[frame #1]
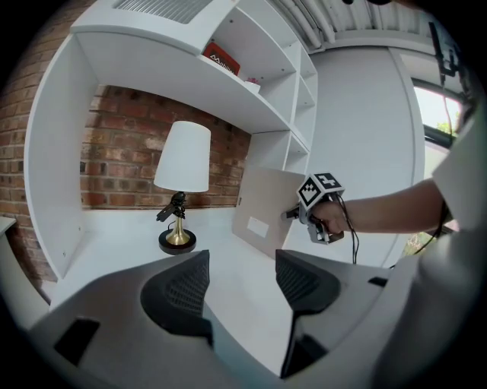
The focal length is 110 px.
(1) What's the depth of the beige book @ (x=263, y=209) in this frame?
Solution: 441 millimetres
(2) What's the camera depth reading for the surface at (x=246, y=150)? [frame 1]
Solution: 695 millimetres
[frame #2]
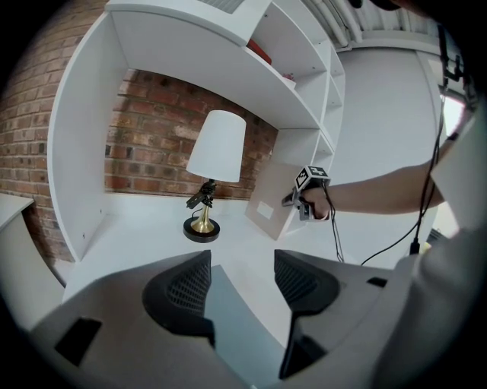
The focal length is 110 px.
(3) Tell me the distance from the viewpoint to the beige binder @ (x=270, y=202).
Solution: 505 millimetres
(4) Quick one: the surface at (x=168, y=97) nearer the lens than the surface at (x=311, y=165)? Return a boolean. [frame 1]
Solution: True
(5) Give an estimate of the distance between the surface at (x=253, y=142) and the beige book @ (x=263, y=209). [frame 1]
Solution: 361 millimetres
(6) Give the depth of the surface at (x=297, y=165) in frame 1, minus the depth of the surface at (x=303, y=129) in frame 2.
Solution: 218 millimetres
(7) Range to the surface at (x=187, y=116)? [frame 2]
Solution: 384 millimetres
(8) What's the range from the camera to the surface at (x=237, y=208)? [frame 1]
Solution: 534 millimetres
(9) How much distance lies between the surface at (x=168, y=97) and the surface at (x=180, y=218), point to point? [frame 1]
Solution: 436 millimetres
